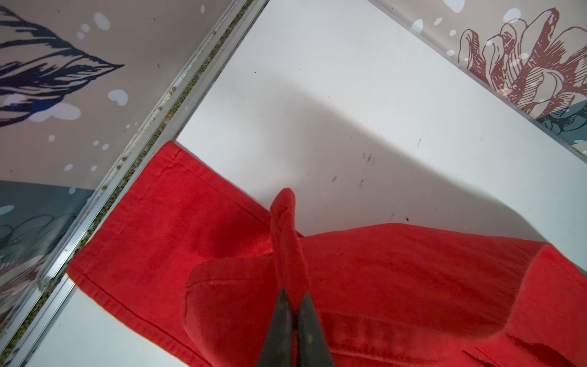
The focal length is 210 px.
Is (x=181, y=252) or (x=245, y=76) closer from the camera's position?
(x=181, y=252)

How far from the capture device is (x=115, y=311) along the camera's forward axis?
0.227m

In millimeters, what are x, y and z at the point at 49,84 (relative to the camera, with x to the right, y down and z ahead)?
(-207, -75, 175)

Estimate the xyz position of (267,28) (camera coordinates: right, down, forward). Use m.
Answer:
(-0.036, -0.202, 0.296)

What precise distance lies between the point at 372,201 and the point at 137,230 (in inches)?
11.83

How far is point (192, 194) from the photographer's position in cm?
25.5

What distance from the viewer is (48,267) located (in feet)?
0.865

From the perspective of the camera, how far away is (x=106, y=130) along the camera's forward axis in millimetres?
251

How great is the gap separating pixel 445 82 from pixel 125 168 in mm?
509

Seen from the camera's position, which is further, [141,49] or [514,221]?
[514,221]

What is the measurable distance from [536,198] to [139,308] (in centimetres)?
59.8

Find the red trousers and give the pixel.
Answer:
(396, 273)

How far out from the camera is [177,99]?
31.5 cm

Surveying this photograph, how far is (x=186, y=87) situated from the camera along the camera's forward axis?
12.55 inches

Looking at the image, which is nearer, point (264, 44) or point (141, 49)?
point (141, 49)

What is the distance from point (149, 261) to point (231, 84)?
22.8cm

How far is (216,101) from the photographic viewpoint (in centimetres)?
27.3

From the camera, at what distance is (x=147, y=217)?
0.244 metres
